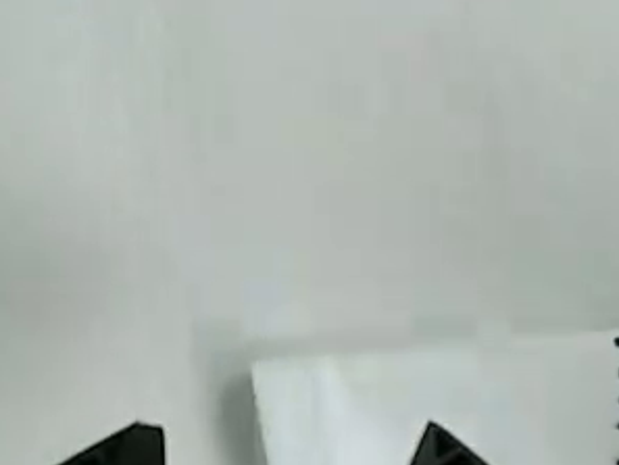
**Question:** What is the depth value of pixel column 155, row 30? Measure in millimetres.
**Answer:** ~211 mm

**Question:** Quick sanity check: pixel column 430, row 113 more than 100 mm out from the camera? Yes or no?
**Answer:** Yes

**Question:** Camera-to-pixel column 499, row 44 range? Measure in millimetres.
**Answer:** ~208 mm

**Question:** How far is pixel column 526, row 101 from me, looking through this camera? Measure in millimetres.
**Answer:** ~207 mm

